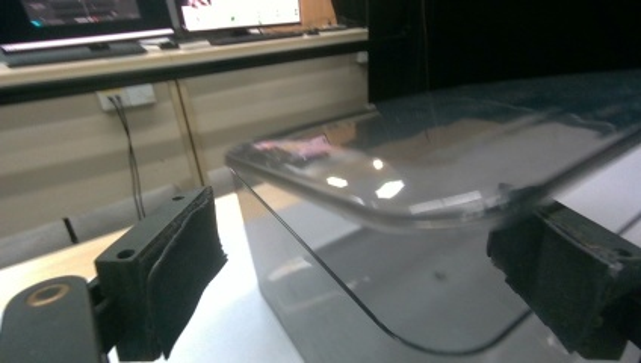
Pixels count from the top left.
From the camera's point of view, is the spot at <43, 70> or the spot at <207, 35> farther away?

the spot at <207, 35>

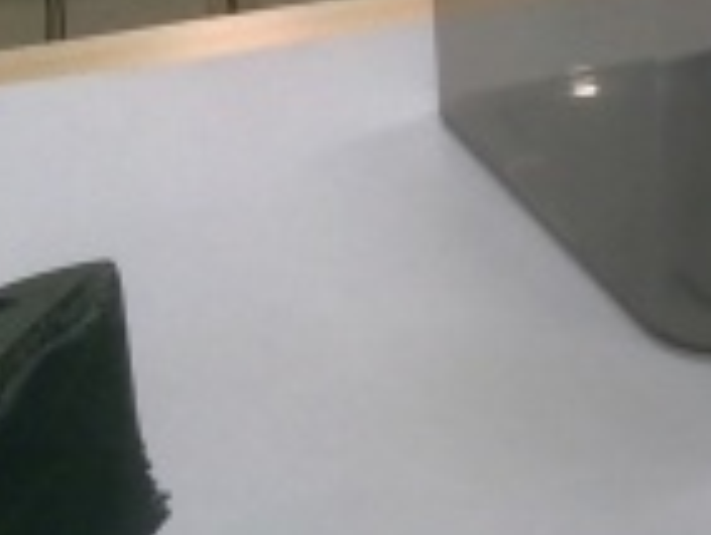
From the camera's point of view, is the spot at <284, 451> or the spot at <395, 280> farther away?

the spot at <395, 280>

